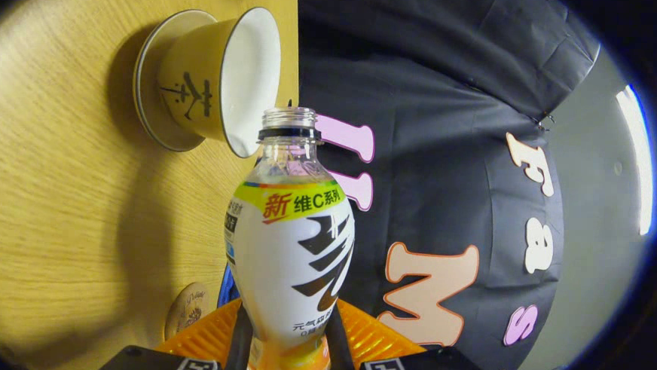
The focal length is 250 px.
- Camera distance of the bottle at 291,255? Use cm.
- The bottle at 291,255 sits about 8.3 centimetres away.
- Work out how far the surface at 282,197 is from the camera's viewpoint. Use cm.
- Estimated at 8.6 centimetres.
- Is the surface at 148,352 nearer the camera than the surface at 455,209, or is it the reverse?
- Closer: the surface at 148,352
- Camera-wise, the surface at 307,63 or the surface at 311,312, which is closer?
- the surface at 311,312
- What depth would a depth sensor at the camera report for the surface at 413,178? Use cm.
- Somewhere near 69.7 centimetres.
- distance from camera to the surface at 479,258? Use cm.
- Looks like 65.9 centimetres.
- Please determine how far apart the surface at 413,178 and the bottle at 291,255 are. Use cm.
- approx 67.1 centimetres
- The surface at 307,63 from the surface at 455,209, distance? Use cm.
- Just about 70.0 centimetres.
